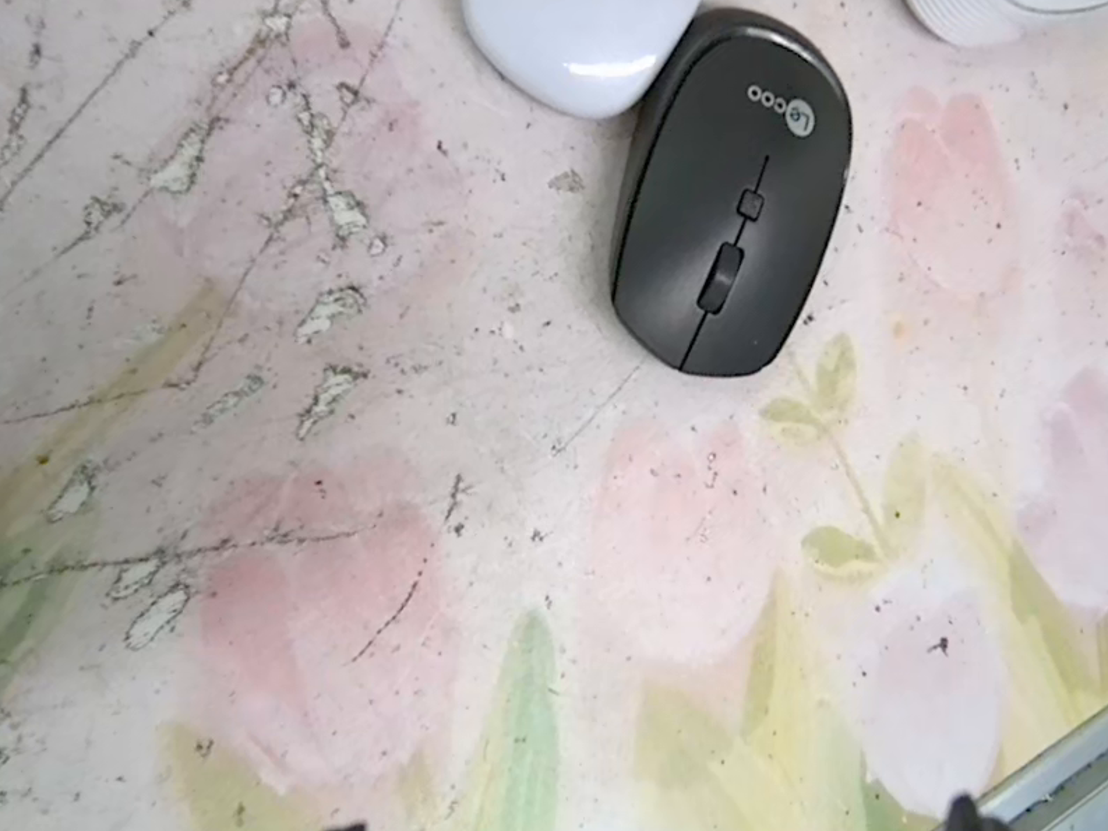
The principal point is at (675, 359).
Input: Give the position of the black mouse in the camera frame (x right, y forward, z up), in millimeters.
Output: 21, 243, 53
